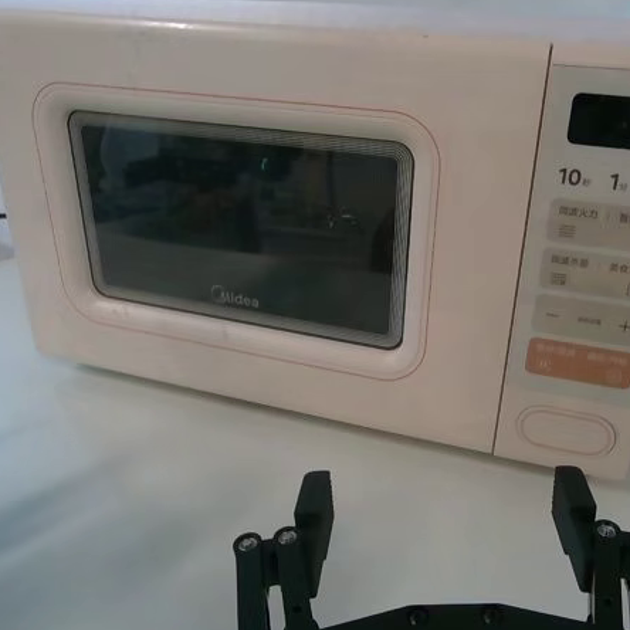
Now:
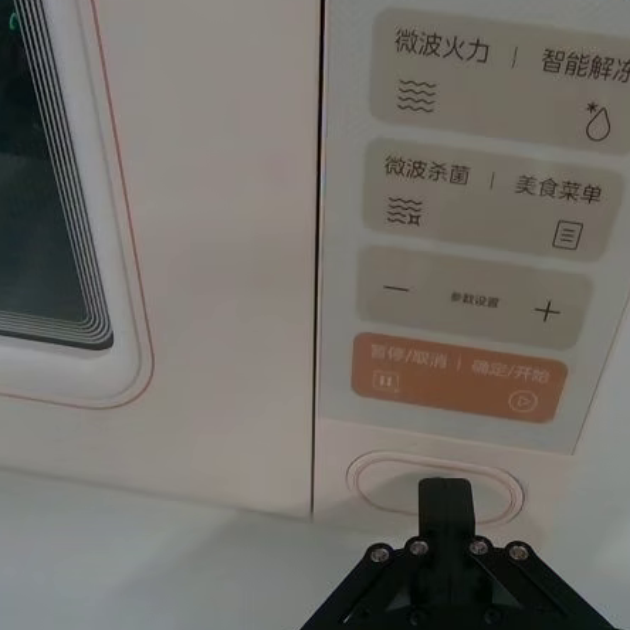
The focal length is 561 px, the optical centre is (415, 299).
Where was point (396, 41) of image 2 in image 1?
[559, 210]
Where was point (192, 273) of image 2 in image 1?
[454, 307]
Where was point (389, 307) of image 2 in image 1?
[548, 324]
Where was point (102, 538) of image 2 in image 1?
[376, 458]
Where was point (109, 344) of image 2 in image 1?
[398, 346]
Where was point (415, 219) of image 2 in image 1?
[563, 282]
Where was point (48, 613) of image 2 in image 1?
[359, 485]
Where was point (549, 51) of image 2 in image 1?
[622, 214]
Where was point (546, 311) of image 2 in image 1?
[625, 326]
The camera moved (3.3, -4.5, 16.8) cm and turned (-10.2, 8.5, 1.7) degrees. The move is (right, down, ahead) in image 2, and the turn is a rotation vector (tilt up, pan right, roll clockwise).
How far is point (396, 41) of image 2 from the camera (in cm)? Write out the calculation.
Same point in image 1: (559, 210)
Lens distortion: small
With the camera's turn undone = (559, 210) rotated by (10.2, -8.5, -1.7) degrees = (473, 104)
Parallax in x = 473 - 396 = 77 px
Pixels from centre = 473 - 415 = 58 px
Depth = (focal length * move right - pixels from centre * move ahead) / parallax = (561 * 3.3 - 58 * 16.8) / 77 = (1851.3 - 974.4) / 77 = 876.9 / 77 = 11.4 cm
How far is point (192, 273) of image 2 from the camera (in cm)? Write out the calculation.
Same point in image 1: (454, 307)
Lens distortion: small
With the camera's turn undone = (454, 307) rotated by (10.2, -8.5, -1.7) degrees = (369, 206)
Parallax in x = 369 - 192 = 177 px
Pixels from centre = 369 - 415 = -46 px
Depth = (focal length * move right - pixels from centre * move ahead) / parallax = (561 * 3.3 - (-46) * 16.8) / 177 = (1851.3 - (-772.8)) / 177 = 2624.1 / 177 = 14.8 cm
